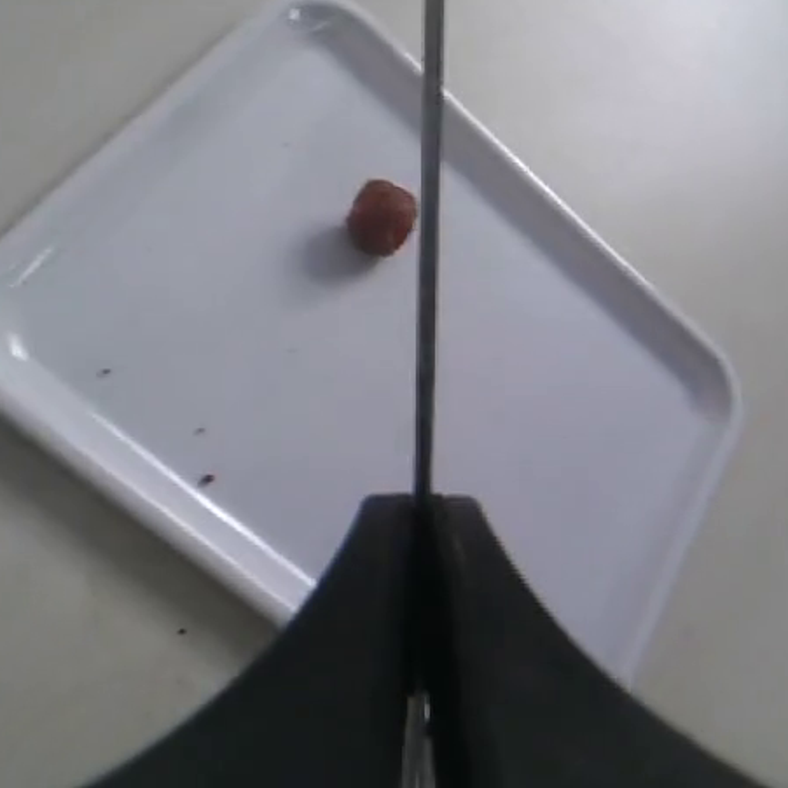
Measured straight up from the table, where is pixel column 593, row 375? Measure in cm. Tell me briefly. Relative to the table, the height of pixel column 593, row 375 is 0.0 cm.
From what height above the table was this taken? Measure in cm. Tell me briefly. The lens's height over the table is 27.9 cm.
